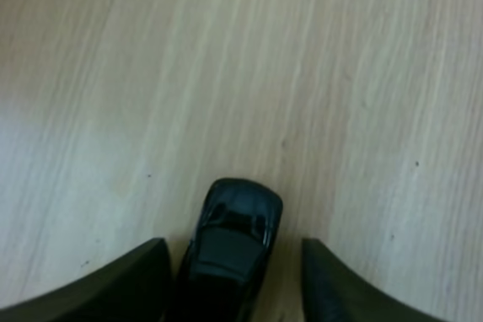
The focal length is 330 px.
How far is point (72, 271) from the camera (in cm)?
12.1
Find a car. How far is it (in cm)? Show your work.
Position in the image: (223, 265)
Opposite edges: (184, 257), (262, 281)
Size in pixels = √((262 − 184)² + (281 − 257)²) = 82 px
Real size ≈ 2.7 cm
Depth = focal length × real size / size in pixels = 330 × 2.7 / 82 = 10.9 cm
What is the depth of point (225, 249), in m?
0.10
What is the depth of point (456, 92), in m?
0.13
